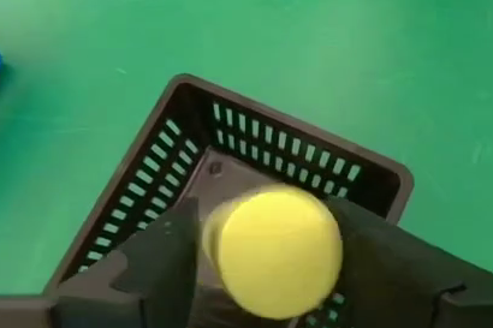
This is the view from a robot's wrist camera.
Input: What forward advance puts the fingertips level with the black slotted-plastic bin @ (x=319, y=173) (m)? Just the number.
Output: 0.071
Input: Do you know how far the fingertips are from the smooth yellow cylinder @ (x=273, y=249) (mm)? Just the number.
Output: 28
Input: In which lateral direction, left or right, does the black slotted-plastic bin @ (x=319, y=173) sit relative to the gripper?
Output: right
